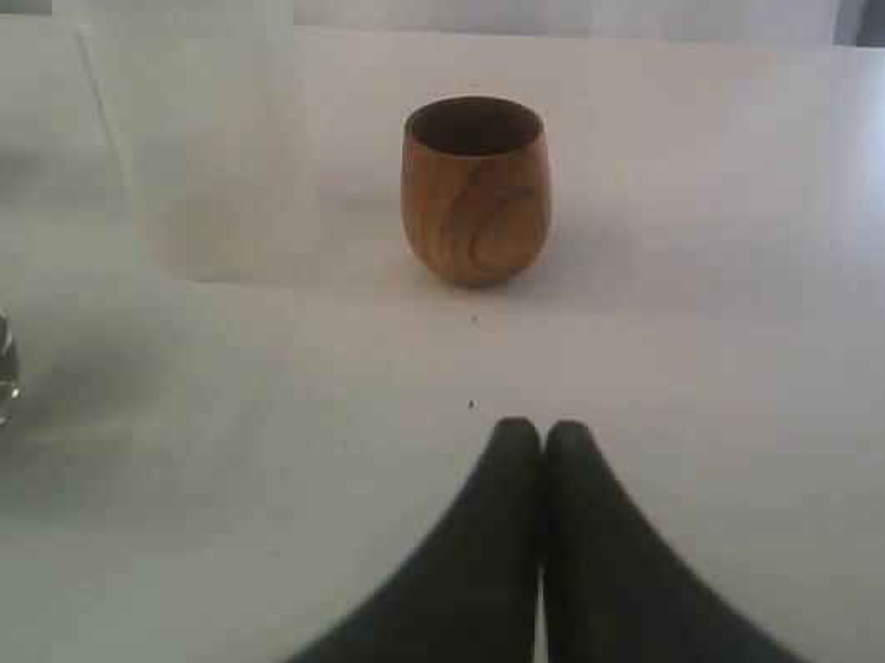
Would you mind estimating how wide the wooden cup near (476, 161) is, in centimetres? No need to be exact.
7 centimetres.

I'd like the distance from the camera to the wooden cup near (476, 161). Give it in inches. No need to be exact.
15 inches.

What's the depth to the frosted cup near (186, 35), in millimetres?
362 millimetres.

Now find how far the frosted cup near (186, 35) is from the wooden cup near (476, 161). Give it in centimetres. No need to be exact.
14 centimetres.

